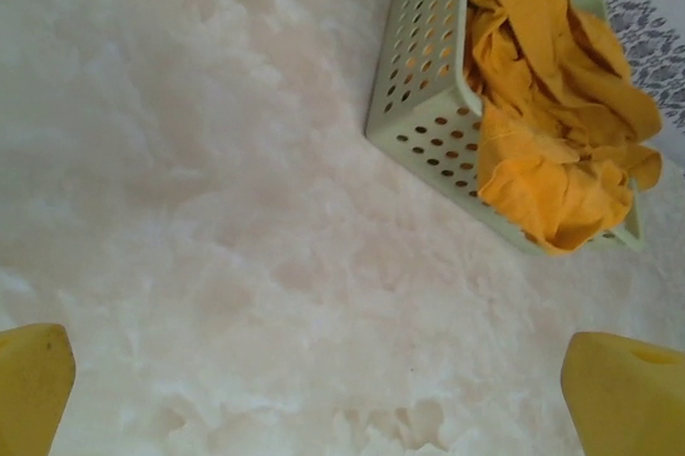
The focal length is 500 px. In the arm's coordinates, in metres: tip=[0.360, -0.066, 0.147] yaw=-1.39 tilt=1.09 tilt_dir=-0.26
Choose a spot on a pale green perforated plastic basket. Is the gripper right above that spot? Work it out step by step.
Pale green perforated plastic basket: pixel (424, 119)
Spot straight below the gripper: (97, 385)
Error right in the picture ≈ 0.138 m
Error up in the picture ≈ 0.149 m
Picture right, in the arm's axes = (cos(yaw), sin(yaw)) = (cos(-1.39), sin(-1.39)) = (0.180, -0.984)
Picture up, in the arm's axes = (-sin(yaw), cos(yaw)) = (0.984, 0.180)
Move = error right × picture right + error up × picture up = 0.138 × (0.180, -0.984) + 0.149 × (0.984, 0.180) = (0.171, -0.109) m
Goal = tip + move = (0.360, -0.066) + (0.171, -0.109) = (0.531, -0.175) m
Length of the move = √(0.171² + (-0.109)²) = 0.203 m
Lined up (within 0.02 m)? 0.203 ≥ 0.02, so no
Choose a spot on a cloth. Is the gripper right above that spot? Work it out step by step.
Cloth: pixel (566, 119)
Spot straight below the gripper: (97, 385)
Error right in the picture ≈ 0.297 m
Error up in the picture ≈ 0.207 m
Picture right, in the arm's axes = (cos(yaw), sin(yaw)) = (cos(-1.39), sin(-1.39)) = (0.180, -0.984)
Picture up, in the arm's axes = (-sin(yaw), cos(yaw)) = (0.984, 0.180)
Move = error right × picture right + error up × picture up = 0.297 × (0.180, -0.984) + 0.207 × (0.984, 0.180) = (0.257, -0.255) m
Goal = tip + move = (0.360, -0.066) + (0.257, -0.255) = (0.617, -0.321) m
Length of the move = √(0.257² + (-0.255)²) = 0.362 m
Lined up (within 0.02 m)? 0.362 ≥ 0.02, so no
